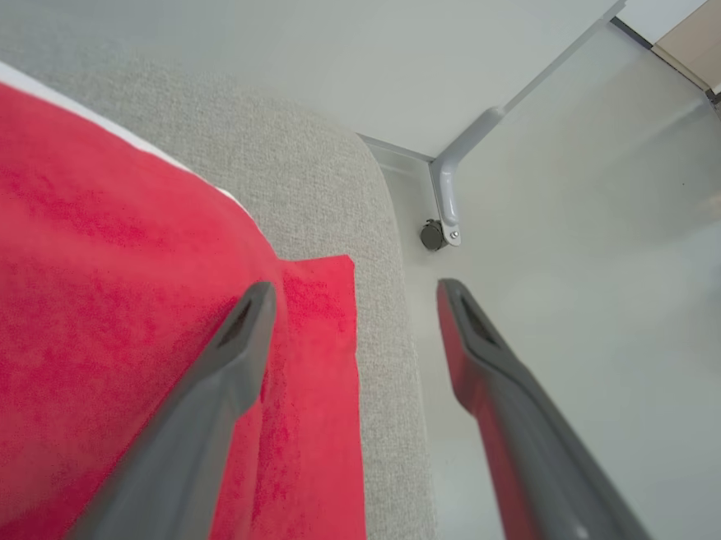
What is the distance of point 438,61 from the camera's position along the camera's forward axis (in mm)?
647

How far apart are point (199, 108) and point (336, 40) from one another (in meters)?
0.409

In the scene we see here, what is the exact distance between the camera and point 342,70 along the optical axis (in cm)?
63.8

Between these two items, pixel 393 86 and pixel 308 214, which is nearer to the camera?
pixel 308 214

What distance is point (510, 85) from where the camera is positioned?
28.04 inches

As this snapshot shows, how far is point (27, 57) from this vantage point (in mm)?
206

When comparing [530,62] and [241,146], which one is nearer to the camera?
[241,146]

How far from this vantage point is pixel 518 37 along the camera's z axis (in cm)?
62.5

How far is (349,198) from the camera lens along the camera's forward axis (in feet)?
1.002

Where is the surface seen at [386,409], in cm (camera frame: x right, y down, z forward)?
(1.6, 8.5, 24.8)

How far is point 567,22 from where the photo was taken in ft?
2.002

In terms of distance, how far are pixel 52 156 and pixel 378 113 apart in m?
0.685

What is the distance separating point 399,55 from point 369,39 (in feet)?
0.195

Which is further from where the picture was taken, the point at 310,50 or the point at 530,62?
the point at 530,62

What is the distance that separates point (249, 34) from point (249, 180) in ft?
1.387

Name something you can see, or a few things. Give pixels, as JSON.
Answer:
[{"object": "garment", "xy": [20, 294]}, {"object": "grey metal post", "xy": [448, 188]}]

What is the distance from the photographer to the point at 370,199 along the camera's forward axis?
321 mm

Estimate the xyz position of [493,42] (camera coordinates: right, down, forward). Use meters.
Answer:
(0.207, -0.354, 0.627)
